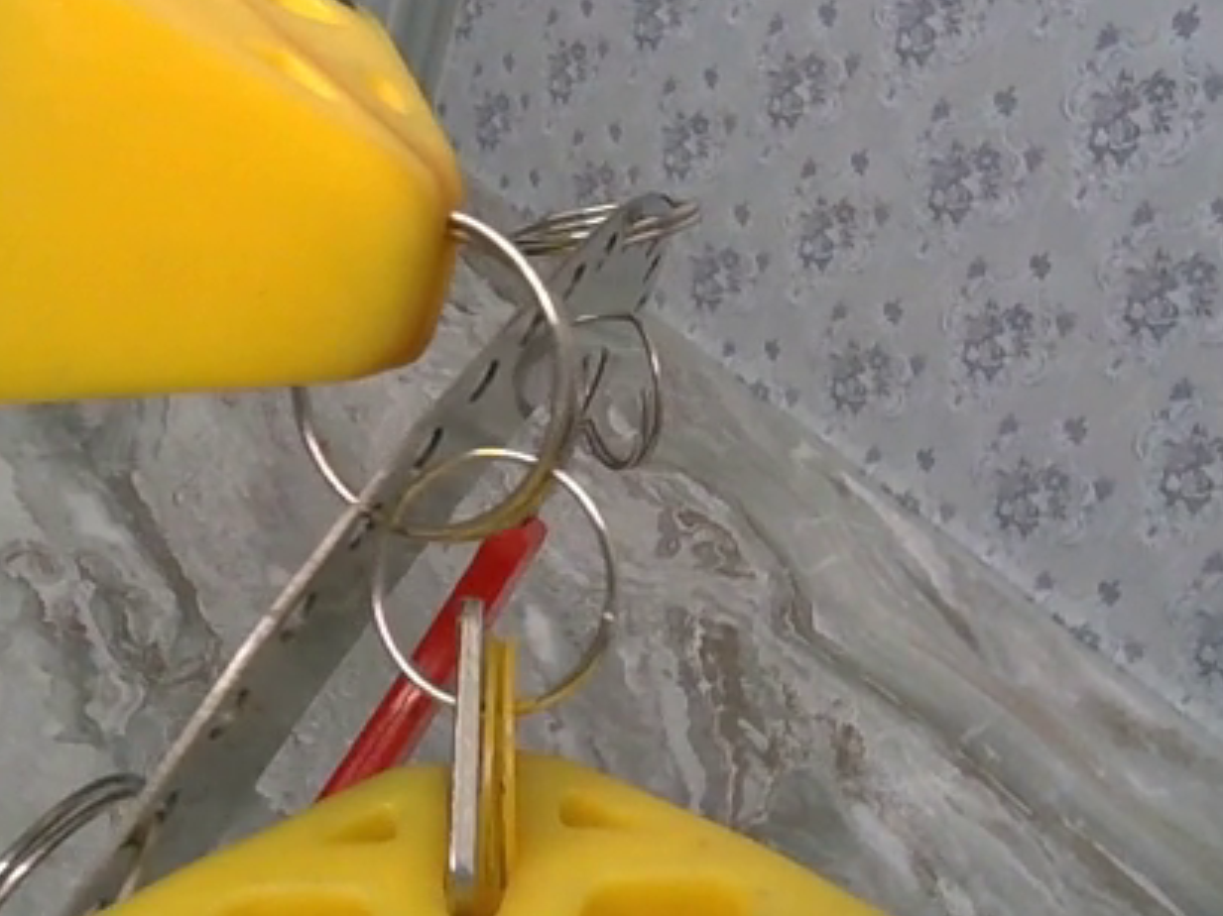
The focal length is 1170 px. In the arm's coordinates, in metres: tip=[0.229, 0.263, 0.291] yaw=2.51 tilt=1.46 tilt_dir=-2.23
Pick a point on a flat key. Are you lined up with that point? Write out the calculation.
Flat key: pixel (468, 783)
Where the gripper would land if it went straight down: (472, 827)
Gap right in the picture ~ -0.004 m
Gap up in the picture ~ -0.008 m (measured parallel to the ground, though from here the point appears above the landing spot)
Picture right, in the arm's axes = (cos(yaw), sin(yaw)) = (cos(2.51), sin(2.51)) = (-0.807, 0.590)
Picture up, in the arm's axes = (-sin(yaw), cos(yaw)) = (-0.590, -0.807)
Move = gap right * picture right + gap up * picture up = -0.004 * (-0.807, 0.590) + (-0.008) * (-0.590, -0.807) = (0.008, 0.004) m
New position = tip + move = (0.229, 0.263) + (0.008, 0.004) = (0.237, 0.267) m
Distance to move = sqrt(0.008**2 + 0.004**2) = 0.009 m
Lined up (within 0.02 m)? 0.009 < 0.02, so yes
